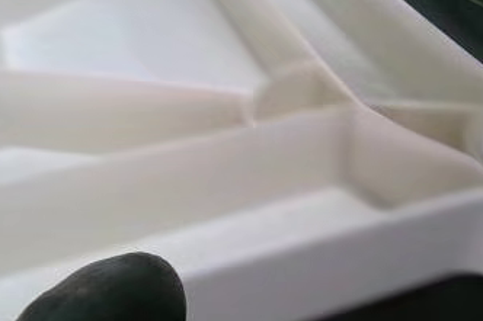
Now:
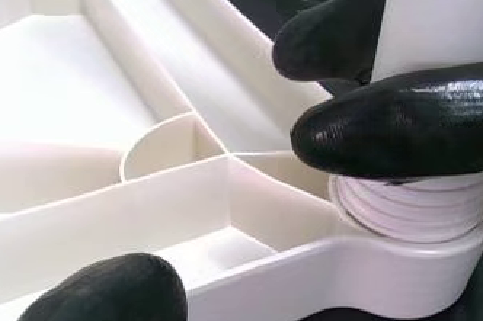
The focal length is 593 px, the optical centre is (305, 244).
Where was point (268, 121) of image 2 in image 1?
[384, 76]
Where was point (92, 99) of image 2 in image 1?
[204, 50]
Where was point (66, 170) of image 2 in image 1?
[185, 113]
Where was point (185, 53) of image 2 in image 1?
[296, 8]
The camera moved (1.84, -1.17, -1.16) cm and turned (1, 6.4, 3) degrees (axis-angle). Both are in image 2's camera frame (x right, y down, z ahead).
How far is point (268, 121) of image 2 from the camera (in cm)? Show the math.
Same point in image 1: (384, 76)
Lens distortion: small
With the camera's turn undone = (384, 76) rotated by (-1, -6.4, -3) degrees = (309, 86)
Shift in x = 309 − 268 = 41 px
Pixels from centre = 309 − 305 = 4 px
Depth = (focal length × move right − pixels from centre × move ahead) ÷ shift = (593 × 1.84 − 4 × (-1.16)) ÷ 41 = (1091.12 − (-4.64)) ÷ 41 = 1095.76 ÷ 41 = 26.7 cm
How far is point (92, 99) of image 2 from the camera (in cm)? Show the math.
Same point in image 1: (204, 50)
Lens distortion: small
With the camera's turn undone = (204, 50) rotated by (-1, -6.4, -3) degrees = (125, 64)
Shift in y = 64 − 99 = -35 px
Pixels from centre = 64 − 244 = -180 px
Depth = (focal length × move down − pixels from centre × move ahead) ÷ shift = (593 × (-1.17) − (-180) × (-1.16)) ÷ (-35) = (-693.81 − 208.8) ÷ (-35) = -902.61 ÷ (-35) = 25.8 cm
